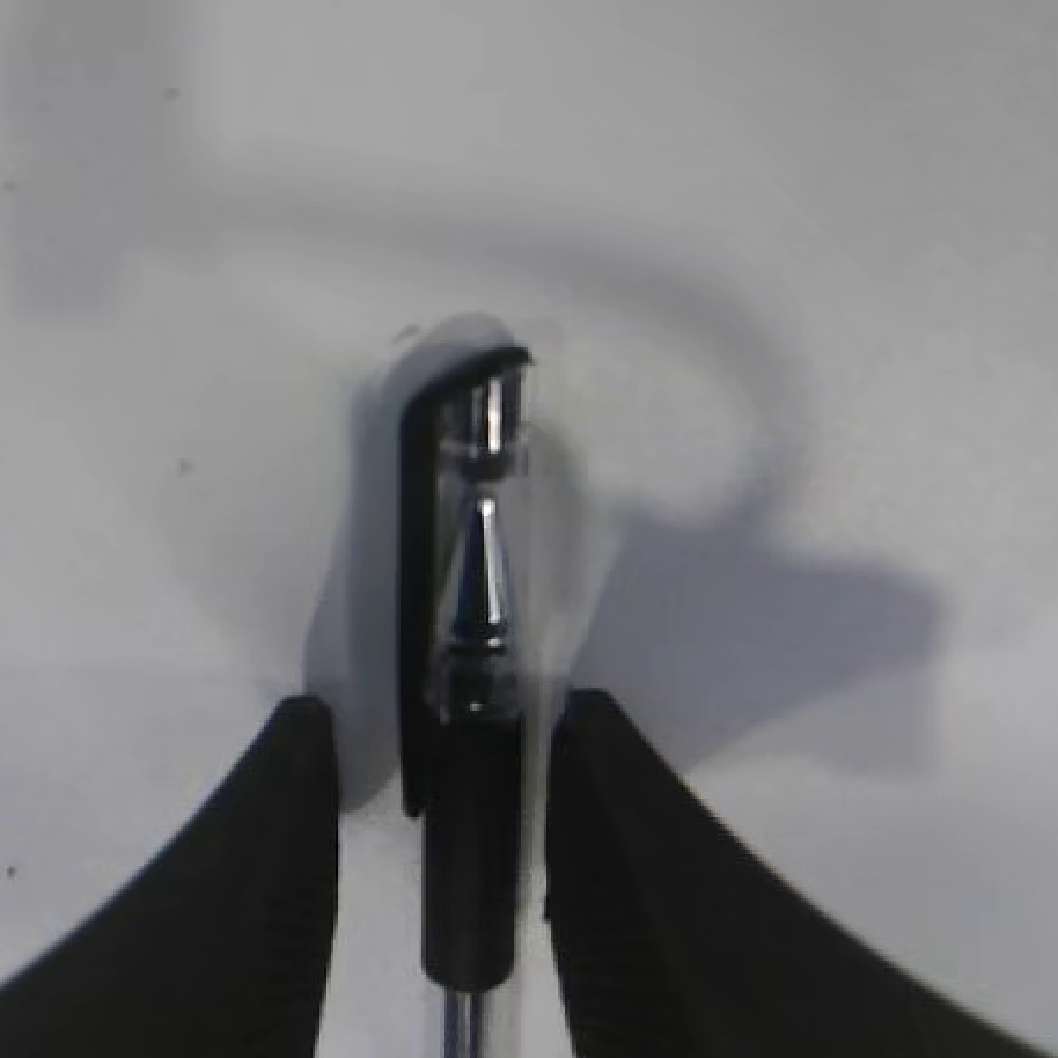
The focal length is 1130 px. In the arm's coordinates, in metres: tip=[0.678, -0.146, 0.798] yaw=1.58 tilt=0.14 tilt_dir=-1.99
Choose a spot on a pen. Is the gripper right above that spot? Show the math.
Pen: pixel (464, 438)
Spot straight below the gripper: (432, 725)
Error right in the picture ≈ 0.003 m
Error up in the picture ≈ 0.033 m
Picture right, in the arm's axes = (cos(yaw), sin(yaw)) = (cos(1.58), sin(1.58)) = (-0.009, 1.000)
Picture up, in the arm's axes = (-sin(yaw), cos(yaw)) = (-1.000, -0.009)
Move = error right × picture right + error up × picture up = 0.003 × (-0.009, 1.000) + 0.033 × (-1.000, -0.009) = (-0.033, 0.003) m
Goal = tip + move = (0.678, -0.146) + (-0.033, 0.003) = (0.645, -0.143) m
Distance to move = √((-0.033)² + 0.003²) = 0.033 m
Lined up (within 0.02 m)? 0.033 ≥ 0.02, so no
